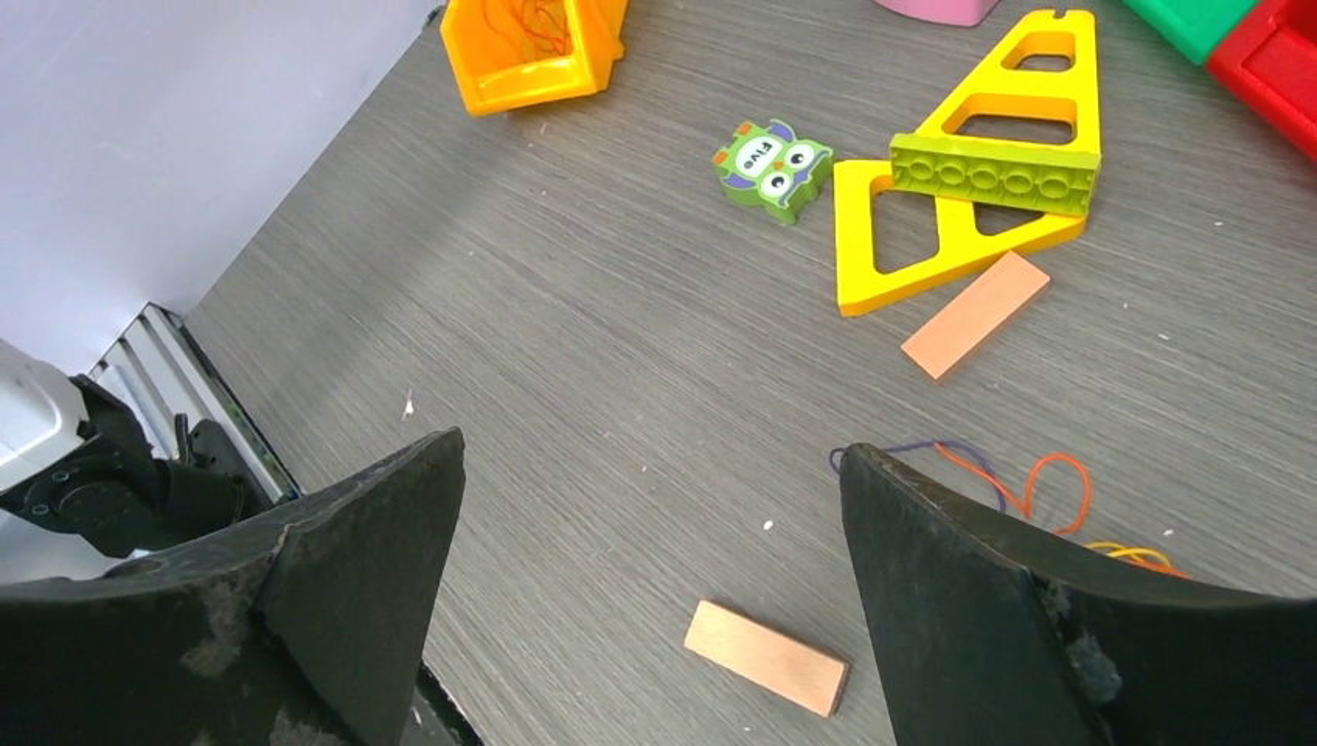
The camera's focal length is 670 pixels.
Which side of the green brick at pixel 1004,174, right or left from the camera's view, is nearer to the wooden block at pixel 802,675 for a hand to reach in?
Left.
Compared with the spot now at the image centre, does the green brick at pixel 1004,174 slip out of the picture earlier or later when the camera turns right?
Later.
